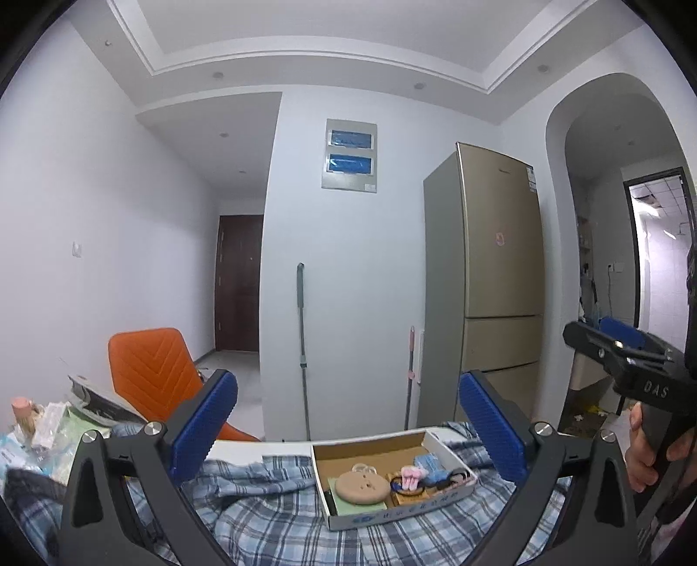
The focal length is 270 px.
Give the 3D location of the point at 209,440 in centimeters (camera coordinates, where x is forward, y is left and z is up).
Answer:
(8.0, 5.3, -5.5)

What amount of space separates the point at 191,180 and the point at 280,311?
2.493 m

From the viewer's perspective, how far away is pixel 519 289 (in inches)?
42.96

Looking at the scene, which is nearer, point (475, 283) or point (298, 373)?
point (475, 283)

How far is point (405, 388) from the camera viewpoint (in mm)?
1549

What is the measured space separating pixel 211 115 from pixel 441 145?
71.46 inches

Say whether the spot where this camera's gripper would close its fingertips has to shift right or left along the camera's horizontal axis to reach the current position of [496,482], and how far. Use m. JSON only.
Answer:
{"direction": "right", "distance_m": 0.264}

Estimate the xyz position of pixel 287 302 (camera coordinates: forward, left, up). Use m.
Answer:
(1.450, 0.335, -0.048)

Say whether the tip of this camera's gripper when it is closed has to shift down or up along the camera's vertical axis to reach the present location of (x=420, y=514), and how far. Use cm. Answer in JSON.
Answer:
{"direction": "down", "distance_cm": 29.8}

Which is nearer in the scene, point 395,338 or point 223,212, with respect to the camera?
point 395,338

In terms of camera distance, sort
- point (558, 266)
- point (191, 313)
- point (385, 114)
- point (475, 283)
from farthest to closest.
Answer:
1. point (191, 313)
2. point (385, 114)
3. point (558, 266)
4. point (475, 283)

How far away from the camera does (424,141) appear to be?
1562 millimetres

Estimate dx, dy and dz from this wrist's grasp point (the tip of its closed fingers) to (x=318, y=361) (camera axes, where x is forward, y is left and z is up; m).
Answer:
(1.345, 0.167, -0.348)

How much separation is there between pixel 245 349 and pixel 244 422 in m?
2.185

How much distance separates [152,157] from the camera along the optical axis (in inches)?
68.04

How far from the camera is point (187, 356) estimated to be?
86.1 centimetres

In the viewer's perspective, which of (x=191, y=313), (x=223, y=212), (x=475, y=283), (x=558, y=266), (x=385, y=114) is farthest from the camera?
(x=223, y=212)

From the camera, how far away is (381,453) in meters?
0.461

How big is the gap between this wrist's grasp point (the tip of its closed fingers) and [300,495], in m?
0.367

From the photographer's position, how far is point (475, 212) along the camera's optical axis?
105.9 cm

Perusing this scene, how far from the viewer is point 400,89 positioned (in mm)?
1458

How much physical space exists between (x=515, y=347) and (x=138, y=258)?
280.2 centimetres

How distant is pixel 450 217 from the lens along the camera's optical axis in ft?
3.958

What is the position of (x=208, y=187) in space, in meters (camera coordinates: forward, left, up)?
(3.254, 2.008, 1.528)

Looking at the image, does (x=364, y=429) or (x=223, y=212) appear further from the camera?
(x=223, y=212)

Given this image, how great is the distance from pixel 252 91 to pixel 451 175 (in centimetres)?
146.8

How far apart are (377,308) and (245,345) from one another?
304.5 centimetres
